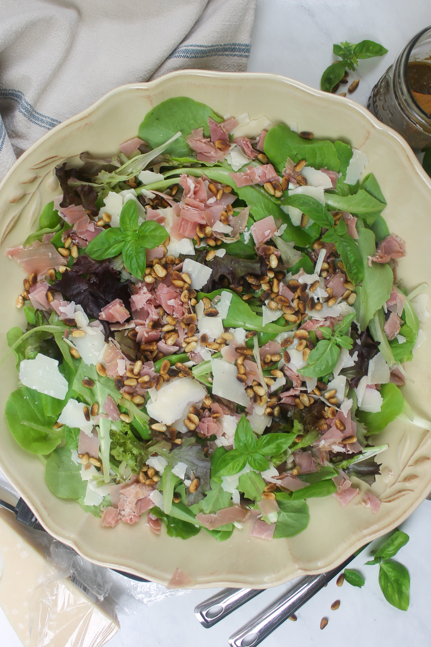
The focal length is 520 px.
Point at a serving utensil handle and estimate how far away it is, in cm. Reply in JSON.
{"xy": [223, 605], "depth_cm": 50.2}
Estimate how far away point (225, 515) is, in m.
0.41
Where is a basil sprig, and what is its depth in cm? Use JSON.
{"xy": [252, 449], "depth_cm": 38.7}
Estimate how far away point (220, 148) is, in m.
0.39
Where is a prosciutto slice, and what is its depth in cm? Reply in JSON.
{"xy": [37, 258], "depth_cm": 39.6}
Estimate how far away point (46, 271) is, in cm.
40.3
